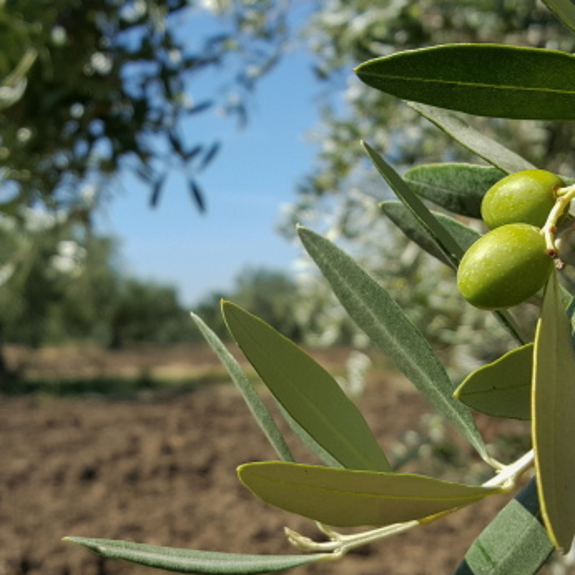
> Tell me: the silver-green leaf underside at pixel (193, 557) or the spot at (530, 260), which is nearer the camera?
the spot at (530, 260)
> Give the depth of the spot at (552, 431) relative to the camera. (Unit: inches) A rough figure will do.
6 in
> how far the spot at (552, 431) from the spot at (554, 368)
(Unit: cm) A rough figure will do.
1 cm
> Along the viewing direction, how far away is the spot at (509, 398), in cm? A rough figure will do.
18 cm
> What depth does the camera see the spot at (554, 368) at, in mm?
156 mm
